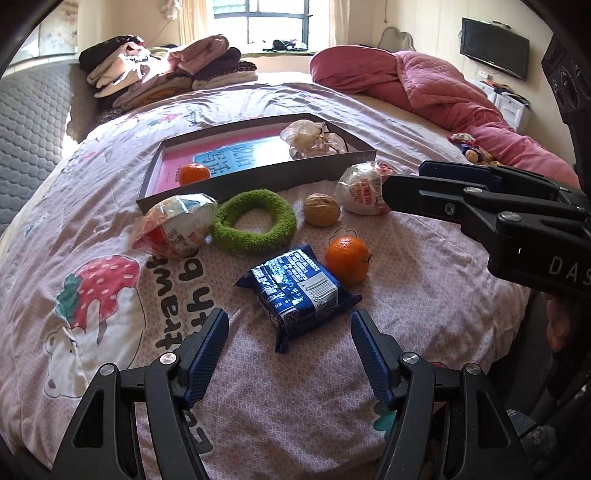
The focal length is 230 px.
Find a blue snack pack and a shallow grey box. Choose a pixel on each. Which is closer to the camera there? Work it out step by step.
Blue snack pack: at (300, 295), depth ≈ 14.2 cm
Shallow grey box: at (277, 177), depth ≈ 24.5 cm
Depths: 14.2 < 24.5
Closer: blue snack pack
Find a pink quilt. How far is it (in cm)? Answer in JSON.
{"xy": [421, 84], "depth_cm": 51.9}
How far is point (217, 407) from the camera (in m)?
0.11
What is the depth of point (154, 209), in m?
0.16
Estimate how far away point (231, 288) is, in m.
0.17
